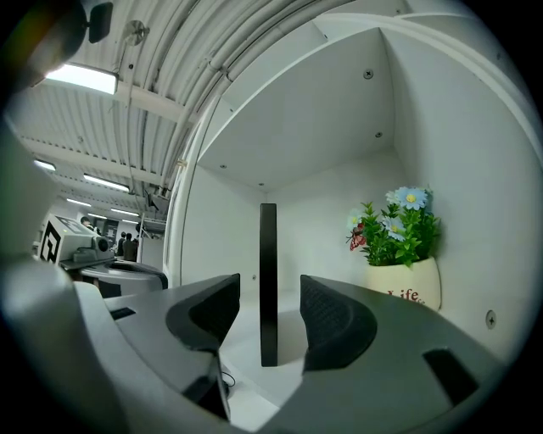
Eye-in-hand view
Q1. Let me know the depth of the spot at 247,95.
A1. Roughly 356 mm from the viewpoint.

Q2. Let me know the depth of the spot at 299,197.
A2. Roughly 342 mm from the viewpoint.

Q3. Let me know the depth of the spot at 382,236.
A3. Roughly 133 mm from the viewpoint.

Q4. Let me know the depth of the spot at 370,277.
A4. Roughly 144 mm from the viewpoint.

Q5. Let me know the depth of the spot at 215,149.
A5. Roughly 229 mm from the viewpoint.

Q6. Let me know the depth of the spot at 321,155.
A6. Roughly 253 mm from the viewpoint.

